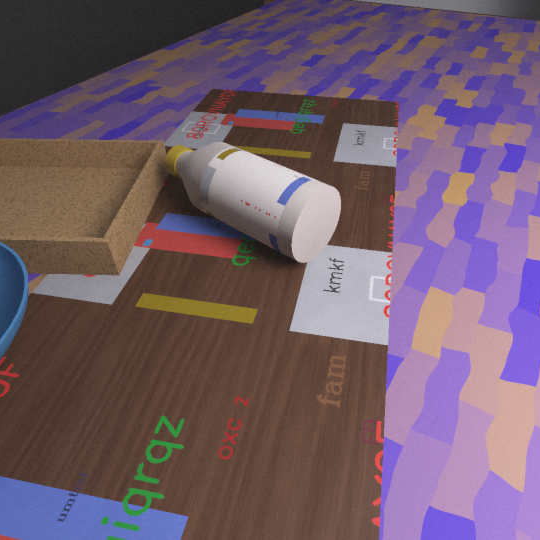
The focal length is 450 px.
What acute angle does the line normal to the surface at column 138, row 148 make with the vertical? Around 90 deg.
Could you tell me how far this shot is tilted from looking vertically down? Around 48 deg.
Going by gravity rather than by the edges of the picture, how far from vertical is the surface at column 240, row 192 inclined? Around 38 deg.
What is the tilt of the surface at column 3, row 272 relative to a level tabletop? Around 53 deg.
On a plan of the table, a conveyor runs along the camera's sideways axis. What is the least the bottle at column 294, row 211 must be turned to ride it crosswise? Around 47 deg.
